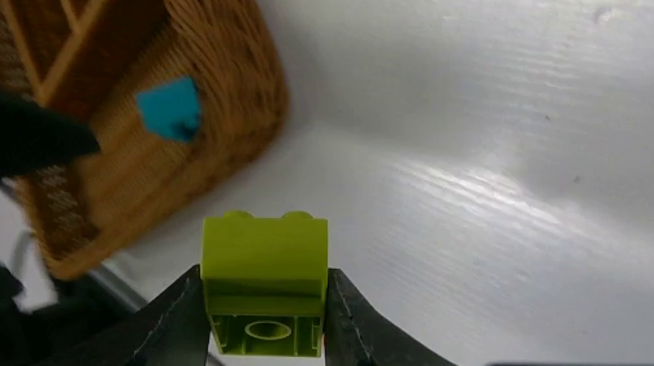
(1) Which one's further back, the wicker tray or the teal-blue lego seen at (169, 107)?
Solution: the wicker tray
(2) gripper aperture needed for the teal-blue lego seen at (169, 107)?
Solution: 1.2 inches
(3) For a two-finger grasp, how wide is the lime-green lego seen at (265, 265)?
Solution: 1.2 inches
